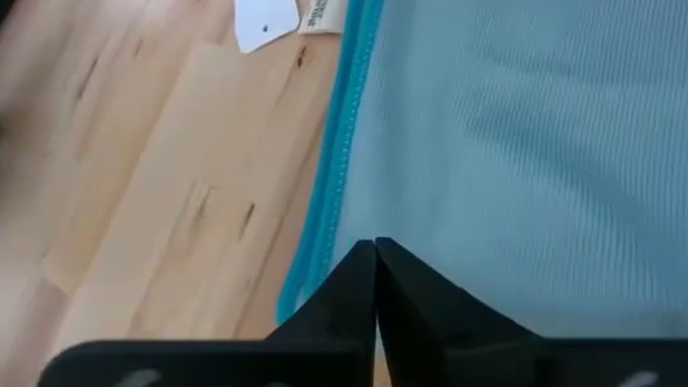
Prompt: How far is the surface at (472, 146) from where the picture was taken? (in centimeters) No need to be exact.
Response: 15cm

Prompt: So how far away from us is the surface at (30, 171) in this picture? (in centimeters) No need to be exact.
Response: 25cm

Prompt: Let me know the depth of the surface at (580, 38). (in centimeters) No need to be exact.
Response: 14cm

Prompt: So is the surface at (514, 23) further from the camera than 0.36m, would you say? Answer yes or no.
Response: No

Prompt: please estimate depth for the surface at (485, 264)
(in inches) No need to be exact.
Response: 5in

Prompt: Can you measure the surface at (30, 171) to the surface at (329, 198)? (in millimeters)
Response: 211mm

